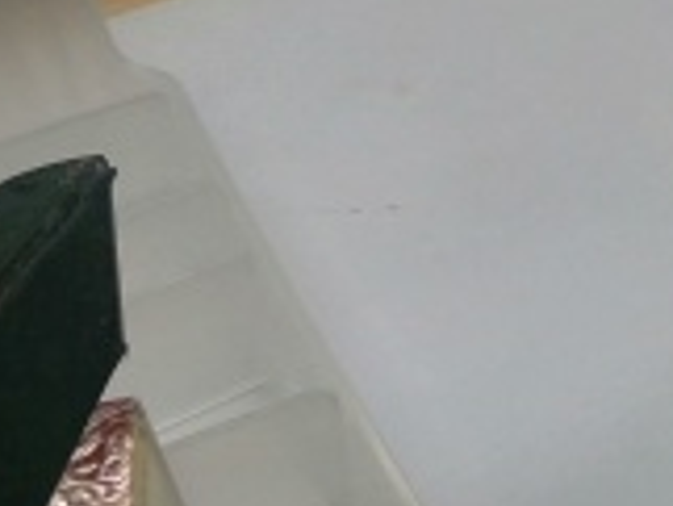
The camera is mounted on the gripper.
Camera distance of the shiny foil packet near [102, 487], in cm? 13.4 cm
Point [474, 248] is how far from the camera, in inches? 12.5 in
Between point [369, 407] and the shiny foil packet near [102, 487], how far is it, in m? 0.152 m
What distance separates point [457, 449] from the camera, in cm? 26.8 cm
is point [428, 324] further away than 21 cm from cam Yes
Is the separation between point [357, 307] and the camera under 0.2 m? No
